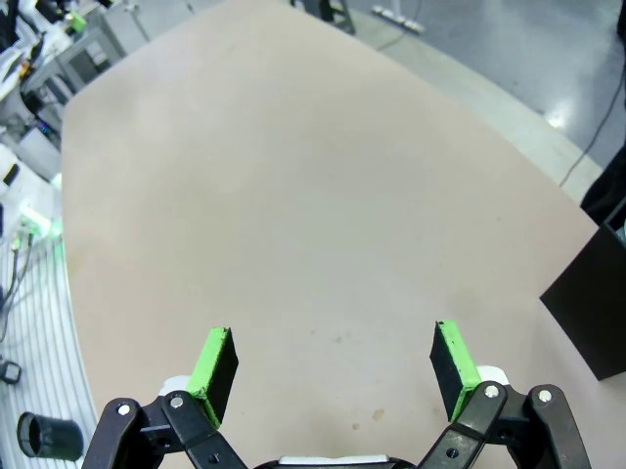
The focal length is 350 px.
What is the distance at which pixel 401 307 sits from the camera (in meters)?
0.328

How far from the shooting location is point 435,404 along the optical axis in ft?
0.915

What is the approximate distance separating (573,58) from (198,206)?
8.391 ft

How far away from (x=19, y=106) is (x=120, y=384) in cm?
232.3

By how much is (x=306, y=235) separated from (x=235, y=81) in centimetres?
34.9

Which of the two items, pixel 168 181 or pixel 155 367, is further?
pixel 168 181

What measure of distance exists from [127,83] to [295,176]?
554mm

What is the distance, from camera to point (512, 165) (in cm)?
37.5

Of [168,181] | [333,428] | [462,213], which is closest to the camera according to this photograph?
[333,428]

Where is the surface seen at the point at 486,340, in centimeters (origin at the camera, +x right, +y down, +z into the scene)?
(16.0, 9.0, 29.4)

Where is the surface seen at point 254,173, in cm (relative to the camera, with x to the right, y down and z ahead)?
(-7.4, -8.9, 44.9)

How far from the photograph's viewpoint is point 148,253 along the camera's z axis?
0.428 meters

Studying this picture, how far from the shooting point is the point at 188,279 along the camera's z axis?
15.56 inches

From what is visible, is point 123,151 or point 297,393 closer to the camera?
point 297,393

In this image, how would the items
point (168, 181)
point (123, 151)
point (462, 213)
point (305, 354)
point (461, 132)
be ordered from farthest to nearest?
point (123, 151) > point (168, 181) > point (461, 132) > point (462, 213) > point (305, 354)

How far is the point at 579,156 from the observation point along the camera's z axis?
1.347 metres

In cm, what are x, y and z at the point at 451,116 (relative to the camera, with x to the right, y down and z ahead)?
(18.4, -16.7, 42.9)

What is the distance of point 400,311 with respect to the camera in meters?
0.327

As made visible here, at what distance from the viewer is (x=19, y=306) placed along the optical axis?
0.639 metres

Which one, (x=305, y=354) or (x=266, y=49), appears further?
(x=266, y=49)

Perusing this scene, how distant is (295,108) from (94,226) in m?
0.356

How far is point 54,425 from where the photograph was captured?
426 millimetres

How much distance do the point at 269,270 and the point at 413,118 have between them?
0.270 m
